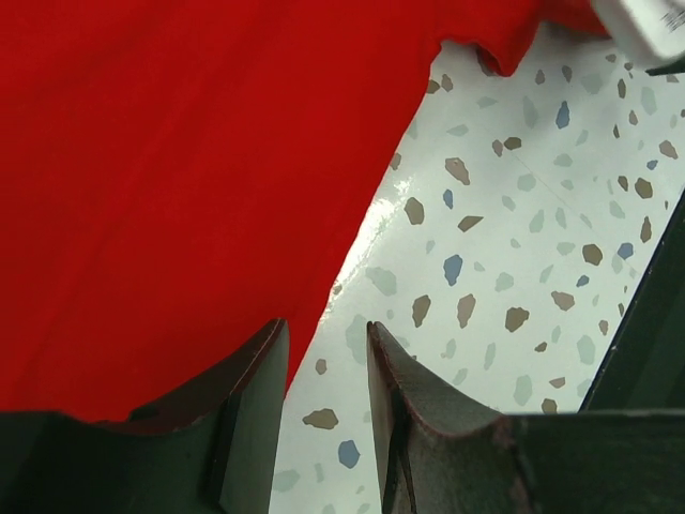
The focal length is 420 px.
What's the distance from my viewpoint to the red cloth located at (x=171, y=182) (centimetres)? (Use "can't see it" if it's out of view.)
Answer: 19.5
